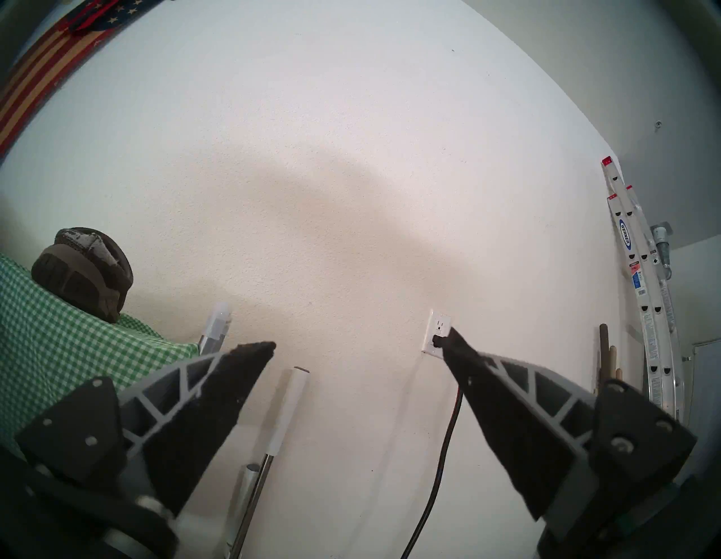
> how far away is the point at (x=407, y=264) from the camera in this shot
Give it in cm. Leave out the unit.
69.8
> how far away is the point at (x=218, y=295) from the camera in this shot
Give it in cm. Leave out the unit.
50.5
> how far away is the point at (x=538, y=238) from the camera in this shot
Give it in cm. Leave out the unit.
97.1
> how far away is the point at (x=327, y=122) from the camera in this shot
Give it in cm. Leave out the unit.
70.1
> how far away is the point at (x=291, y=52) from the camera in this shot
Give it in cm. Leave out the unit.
70.9
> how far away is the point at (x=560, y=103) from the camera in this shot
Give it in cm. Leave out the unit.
148.8
